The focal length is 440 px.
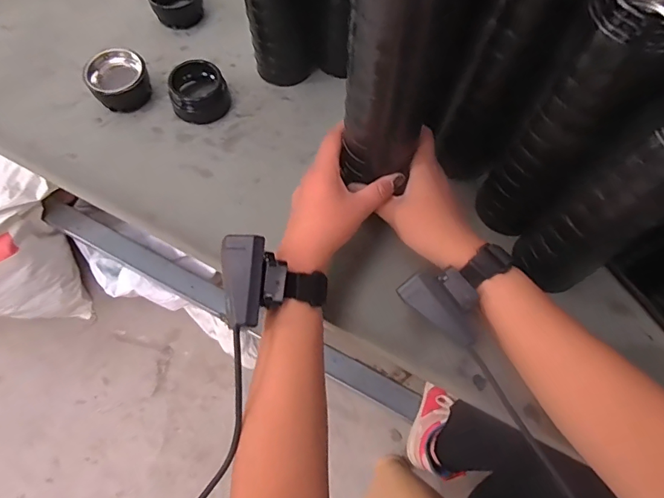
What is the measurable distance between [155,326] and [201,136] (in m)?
0.716

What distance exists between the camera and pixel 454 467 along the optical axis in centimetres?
68.5

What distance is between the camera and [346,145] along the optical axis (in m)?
0.384

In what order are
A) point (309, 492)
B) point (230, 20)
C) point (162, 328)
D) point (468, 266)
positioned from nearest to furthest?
point (309, 492) → point (468, 266) → point (230, 20) → point (162, 328)

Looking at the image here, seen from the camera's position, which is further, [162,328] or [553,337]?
[162,328]

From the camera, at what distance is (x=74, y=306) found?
1056mm

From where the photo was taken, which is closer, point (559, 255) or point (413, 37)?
point (413, 37)

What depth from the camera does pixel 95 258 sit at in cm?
100.4

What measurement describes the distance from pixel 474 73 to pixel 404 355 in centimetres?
24.4

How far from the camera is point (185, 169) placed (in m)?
0.463

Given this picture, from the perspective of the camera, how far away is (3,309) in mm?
988

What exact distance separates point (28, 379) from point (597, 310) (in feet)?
3.872

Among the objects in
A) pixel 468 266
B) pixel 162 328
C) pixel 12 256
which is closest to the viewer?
pixel 468 266

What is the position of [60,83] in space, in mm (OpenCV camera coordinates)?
(-306, -186, 501)

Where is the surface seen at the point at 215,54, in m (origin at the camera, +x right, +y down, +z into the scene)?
(-0.138, -0.230, 0.527)

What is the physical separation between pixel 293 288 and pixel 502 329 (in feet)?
0.539

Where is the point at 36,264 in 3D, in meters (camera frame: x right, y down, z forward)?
(-0.659, 0.035, 0.978)

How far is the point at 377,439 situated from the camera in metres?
0.956

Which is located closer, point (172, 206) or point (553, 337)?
point (553, 337)

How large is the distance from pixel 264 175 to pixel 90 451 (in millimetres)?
843

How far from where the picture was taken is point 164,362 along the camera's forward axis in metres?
1.038

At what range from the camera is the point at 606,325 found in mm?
405

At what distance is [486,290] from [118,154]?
38.7cm
